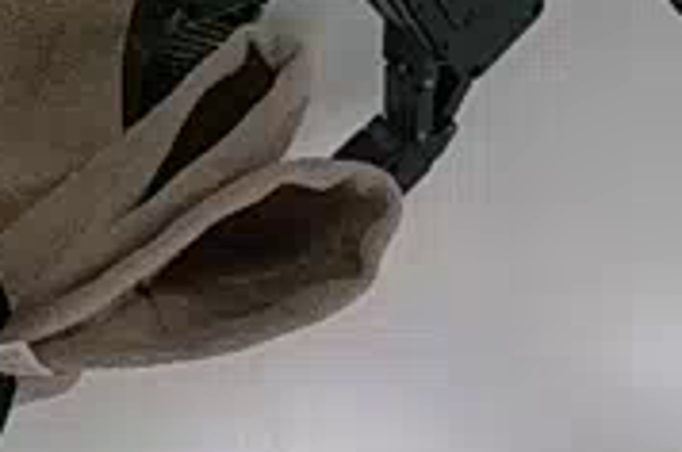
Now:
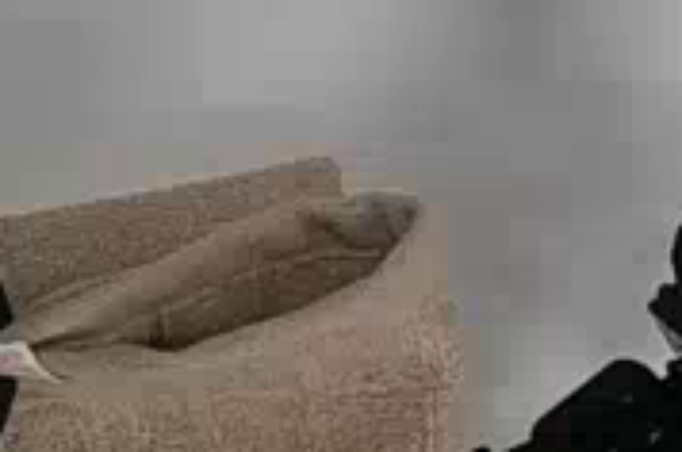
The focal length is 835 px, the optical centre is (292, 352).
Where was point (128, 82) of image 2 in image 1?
out of view
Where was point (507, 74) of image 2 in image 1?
out of view
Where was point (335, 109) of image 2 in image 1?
out of view
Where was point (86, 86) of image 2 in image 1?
out of view
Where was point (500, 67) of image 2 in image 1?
out of view
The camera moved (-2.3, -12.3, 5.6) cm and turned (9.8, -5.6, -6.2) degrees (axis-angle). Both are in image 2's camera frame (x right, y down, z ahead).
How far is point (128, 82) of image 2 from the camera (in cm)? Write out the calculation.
Match in image 1: out of view, so can't triangulate
Estimated depth: about 27.5 cm
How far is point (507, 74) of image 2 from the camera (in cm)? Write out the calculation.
Match in image 1: out of view, so can't triangulate
Estimated depth: about 32.9 cm
